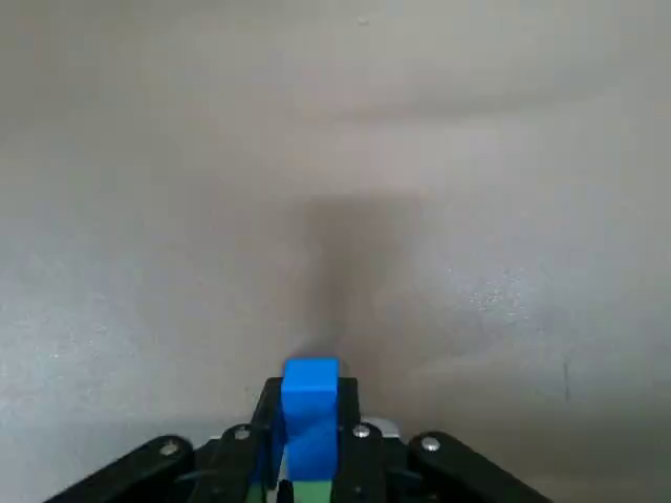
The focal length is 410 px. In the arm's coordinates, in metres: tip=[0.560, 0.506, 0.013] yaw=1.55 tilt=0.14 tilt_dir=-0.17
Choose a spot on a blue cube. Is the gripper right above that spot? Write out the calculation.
Blue cube: at (310, 389)
Spot straight below the gripper: (314, 395)
Error right in the image ≈ 0.001 m
Error up in the image ≈ 0.015 m
Image right, in the arm's axes = (cos(yaw), sin(yaw)) = (cos(1.55), sin(1.55)) = (0.021, 1.000)
Image up, in the arm's axes = (-sin(yaw), cos(yaw)) = (-1.000, 0.021)
Move = error right × image right + error up × image up = 0.001 × (0.021, 1.000) + 0.015 × (-1.000, 0.021) = (-0.015, 0.001) m
Goal = tip + move = (0.560, 0.506) + (-0.015, 0.001) = (0.545, 0.507) m
Distance to move = √((-0.015)² + 0.001²) = 0.015 m
Lined up (within 0.02 m)? 0.015 < 0.02, so yes
